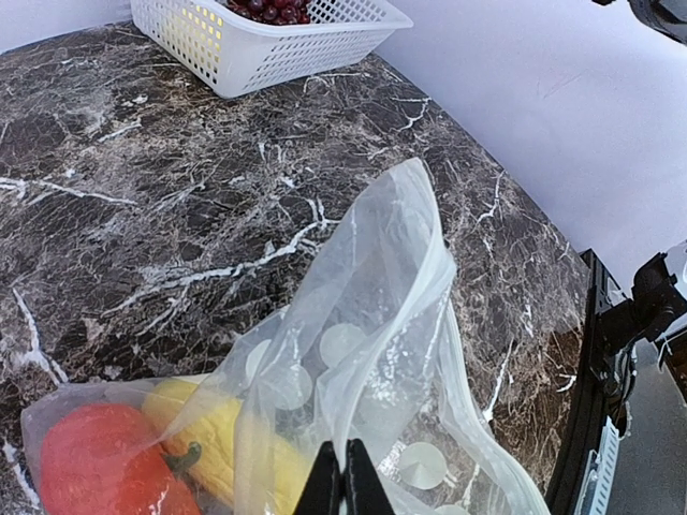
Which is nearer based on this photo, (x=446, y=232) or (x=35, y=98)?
(x=35, y=98)

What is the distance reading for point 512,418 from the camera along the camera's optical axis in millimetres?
285

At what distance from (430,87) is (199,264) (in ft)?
1.83

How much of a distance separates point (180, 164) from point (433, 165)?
0.996 ft

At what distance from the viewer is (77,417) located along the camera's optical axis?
0.13m

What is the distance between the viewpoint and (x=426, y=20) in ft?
1.79

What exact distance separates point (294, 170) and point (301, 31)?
0.12m

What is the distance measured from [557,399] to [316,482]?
1.211ft

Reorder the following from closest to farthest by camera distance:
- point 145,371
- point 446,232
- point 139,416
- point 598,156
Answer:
1. point 139,416
2. point 145,371
3. point 446,232
4. point 598,156

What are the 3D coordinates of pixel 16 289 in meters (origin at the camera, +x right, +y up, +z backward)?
(-0.195, -0.018, -0.167)

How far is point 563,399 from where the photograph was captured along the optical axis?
331 mm

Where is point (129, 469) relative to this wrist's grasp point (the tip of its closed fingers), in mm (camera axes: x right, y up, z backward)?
(-91, -37, -32)

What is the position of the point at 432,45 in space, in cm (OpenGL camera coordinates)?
(17.4, 38.1, -56.6)

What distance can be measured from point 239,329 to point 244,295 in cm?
2.5

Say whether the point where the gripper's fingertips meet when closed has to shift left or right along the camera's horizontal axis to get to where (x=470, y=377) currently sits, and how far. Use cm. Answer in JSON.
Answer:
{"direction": "right", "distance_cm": 11.4}

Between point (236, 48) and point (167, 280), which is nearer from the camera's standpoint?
point (167, 280)

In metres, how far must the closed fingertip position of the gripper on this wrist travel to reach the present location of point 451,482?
0.20

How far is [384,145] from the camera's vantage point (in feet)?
1.37

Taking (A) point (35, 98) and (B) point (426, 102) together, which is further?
(B) point (426, 102)

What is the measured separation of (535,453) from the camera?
0.28 m

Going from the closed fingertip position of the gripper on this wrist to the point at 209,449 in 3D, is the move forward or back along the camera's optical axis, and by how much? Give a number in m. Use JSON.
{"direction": "forward", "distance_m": 0.061}

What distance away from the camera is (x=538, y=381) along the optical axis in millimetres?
327

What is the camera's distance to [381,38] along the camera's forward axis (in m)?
0.45

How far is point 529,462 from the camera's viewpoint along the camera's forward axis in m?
0.27

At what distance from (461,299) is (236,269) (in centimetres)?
20.9

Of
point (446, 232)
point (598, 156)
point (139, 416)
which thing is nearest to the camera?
point (139, 416)

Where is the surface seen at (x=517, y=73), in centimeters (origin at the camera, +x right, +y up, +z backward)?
(31.0, 31.4, -51.4)
